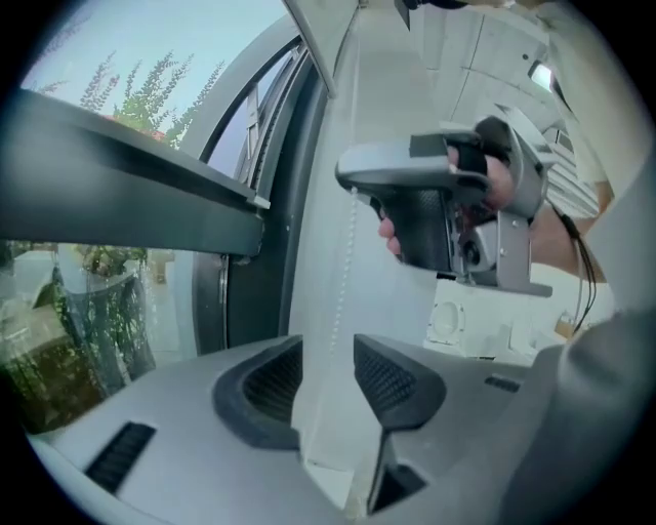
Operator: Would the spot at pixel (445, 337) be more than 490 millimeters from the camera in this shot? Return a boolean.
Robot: True
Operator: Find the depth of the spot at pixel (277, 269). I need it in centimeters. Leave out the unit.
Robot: 23.9
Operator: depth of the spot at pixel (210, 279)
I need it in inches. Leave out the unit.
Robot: 11.3
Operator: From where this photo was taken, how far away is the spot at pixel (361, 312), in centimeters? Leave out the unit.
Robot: 23.6
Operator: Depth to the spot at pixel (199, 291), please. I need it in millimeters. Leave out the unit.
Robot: 306
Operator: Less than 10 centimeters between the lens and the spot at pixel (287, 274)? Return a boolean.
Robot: False
